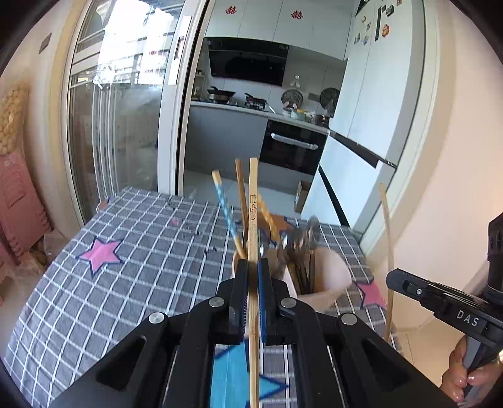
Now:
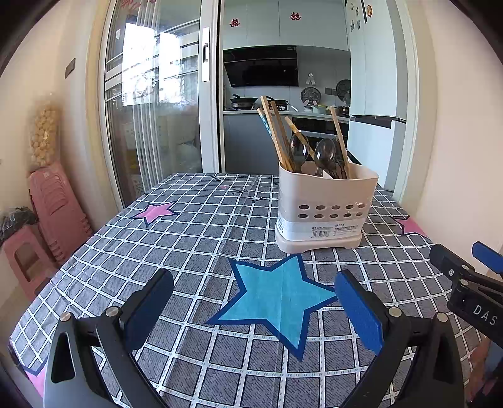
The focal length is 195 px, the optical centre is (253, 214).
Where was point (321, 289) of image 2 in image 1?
[265, 381]
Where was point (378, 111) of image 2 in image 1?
[364, 142]
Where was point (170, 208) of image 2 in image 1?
[116, 251]
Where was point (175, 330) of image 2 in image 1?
out of view
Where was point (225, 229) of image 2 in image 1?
[171, 296]
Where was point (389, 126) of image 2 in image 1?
[374, 165]
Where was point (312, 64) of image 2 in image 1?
[301, 66]
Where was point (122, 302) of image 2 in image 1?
[83, 375]
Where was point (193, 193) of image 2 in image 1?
[142, 229]
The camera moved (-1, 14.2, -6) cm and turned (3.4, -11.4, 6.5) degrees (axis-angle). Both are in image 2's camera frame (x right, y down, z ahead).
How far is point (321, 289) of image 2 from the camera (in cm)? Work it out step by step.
In image 1: (265, 381)
Lens distortion: too large to triangulate
Depth by eye ≈ 23.4 cm
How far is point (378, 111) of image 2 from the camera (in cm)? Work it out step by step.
In image 1: (364, 142)
Lens distortion: too large to triangulate
Depth by eye ≈ 63.3 cm
